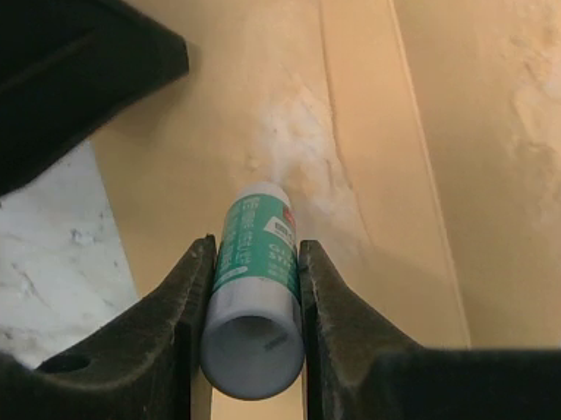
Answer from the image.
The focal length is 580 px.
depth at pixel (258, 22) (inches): 7.2
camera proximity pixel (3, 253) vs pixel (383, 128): pixel (383, 128)
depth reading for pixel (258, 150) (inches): 7.6
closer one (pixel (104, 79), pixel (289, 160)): pixel (104, 79)
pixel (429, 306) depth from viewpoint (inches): 7.8
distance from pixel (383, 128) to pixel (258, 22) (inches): 2.1
